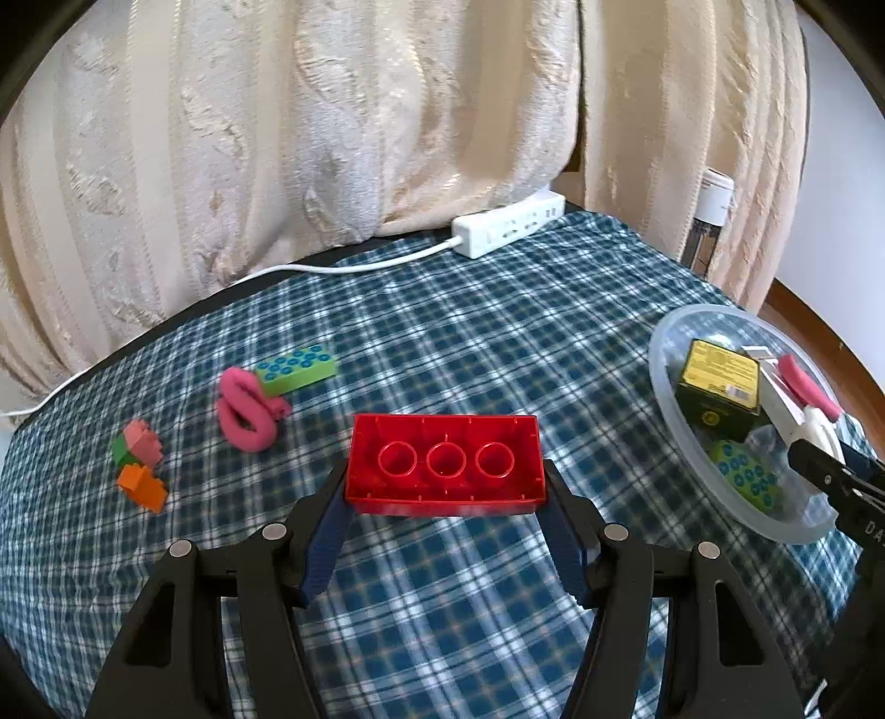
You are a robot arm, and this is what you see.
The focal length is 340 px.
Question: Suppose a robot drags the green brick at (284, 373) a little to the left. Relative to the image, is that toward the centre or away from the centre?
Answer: away from the centre

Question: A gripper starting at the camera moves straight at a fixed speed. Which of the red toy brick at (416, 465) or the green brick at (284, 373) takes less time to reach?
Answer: the red toy brick

